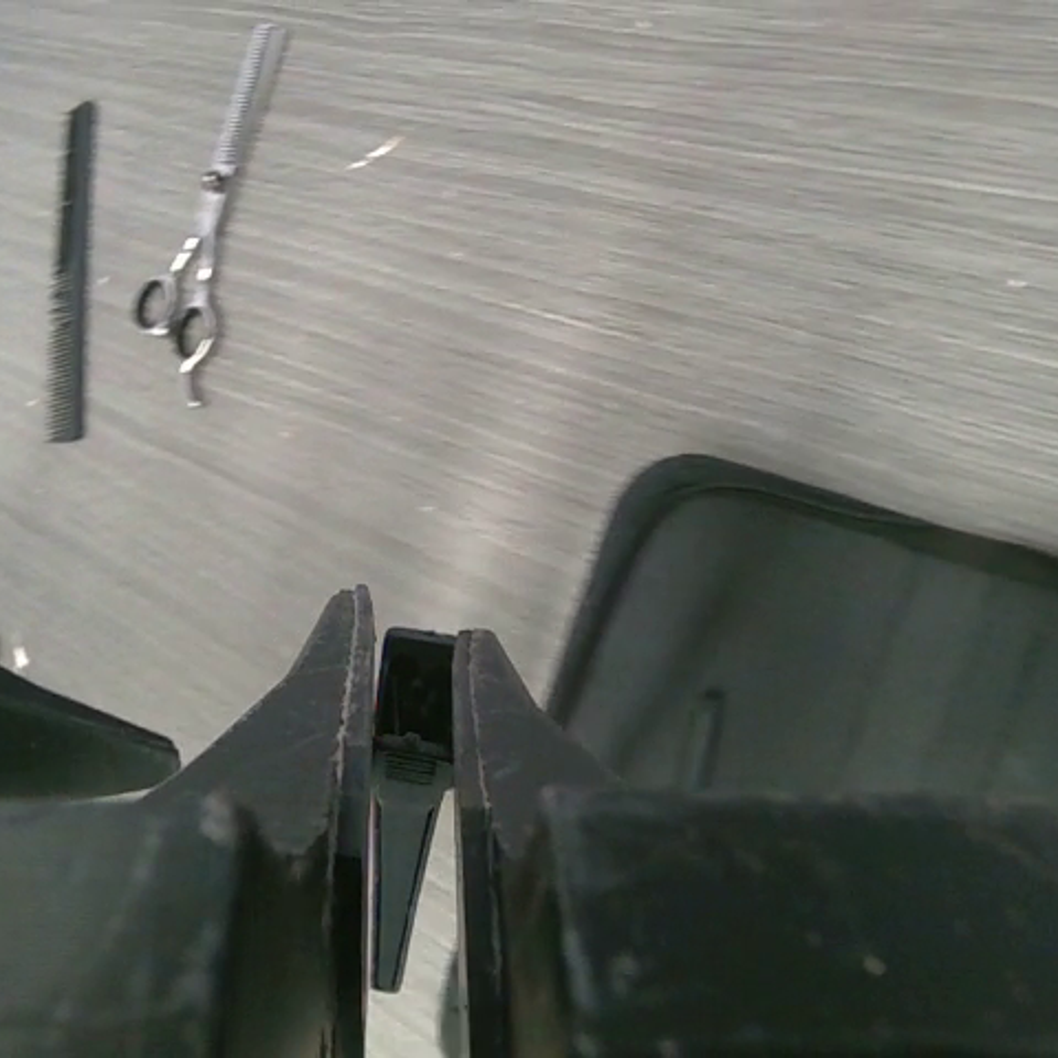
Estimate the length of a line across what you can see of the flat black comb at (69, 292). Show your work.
Real span ~ 17.1 cm
Edges: (64, 442), (77, 105)
Span in pixels = sqrt((77 - 64)**2 + (442 - 105)**2) = 337 px
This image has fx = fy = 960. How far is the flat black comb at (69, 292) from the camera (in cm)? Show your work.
Distance = focal length * real span / span in pixels = 960 * 17.1 / 337 = 48.7 cm
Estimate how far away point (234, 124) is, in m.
0.418
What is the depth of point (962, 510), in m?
0.268
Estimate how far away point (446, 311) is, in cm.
36.0
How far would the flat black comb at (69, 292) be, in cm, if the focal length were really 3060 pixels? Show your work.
Distance = focal length * real span / span in pixels = 3060 * 17.1 / 337 = 155.3 cm
